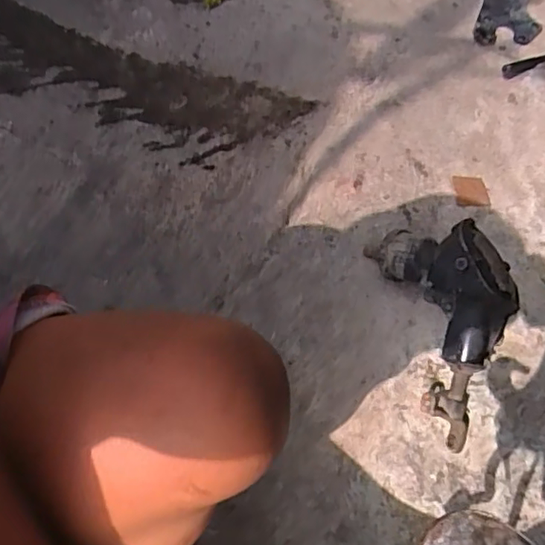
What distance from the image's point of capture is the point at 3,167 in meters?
0.82

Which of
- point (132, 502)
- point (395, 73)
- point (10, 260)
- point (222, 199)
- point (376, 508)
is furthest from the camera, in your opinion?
point (395, 73)

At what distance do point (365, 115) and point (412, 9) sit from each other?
0.41m

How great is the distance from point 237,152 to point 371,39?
39.0 centimetres

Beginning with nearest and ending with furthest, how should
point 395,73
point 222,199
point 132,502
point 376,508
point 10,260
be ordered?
point 132,502 → point 376,508 → point 10,260 → point 222,199 → point 395,73

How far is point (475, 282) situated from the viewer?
62.1 cm

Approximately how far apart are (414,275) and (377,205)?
0.15 meters

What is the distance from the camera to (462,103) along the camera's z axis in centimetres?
94.9

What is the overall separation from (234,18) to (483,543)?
101.7cm

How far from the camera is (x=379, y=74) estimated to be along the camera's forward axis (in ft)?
3.26

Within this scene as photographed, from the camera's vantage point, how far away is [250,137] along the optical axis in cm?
90.8

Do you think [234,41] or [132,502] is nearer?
[132,502]

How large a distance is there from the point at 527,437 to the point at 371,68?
657 millimetres

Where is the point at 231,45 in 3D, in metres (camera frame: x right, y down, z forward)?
(-0.074, -0.403, 1.012)

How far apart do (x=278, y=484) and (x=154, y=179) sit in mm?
466

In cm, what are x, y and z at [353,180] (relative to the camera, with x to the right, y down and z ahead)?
(11.5, -13.2, 82.7)

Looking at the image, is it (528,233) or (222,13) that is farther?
(222,13)

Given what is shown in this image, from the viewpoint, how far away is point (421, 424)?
0.68 meters

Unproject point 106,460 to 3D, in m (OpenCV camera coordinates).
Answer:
(-0.084, 0.095, 0.289)

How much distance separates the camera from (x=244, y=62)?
0.99 metres

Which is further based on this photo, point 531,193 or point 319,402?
point 531,193

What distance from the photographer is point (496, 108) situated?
952mm

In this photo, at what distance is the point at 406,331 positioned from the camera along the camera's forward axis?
0.73 metres
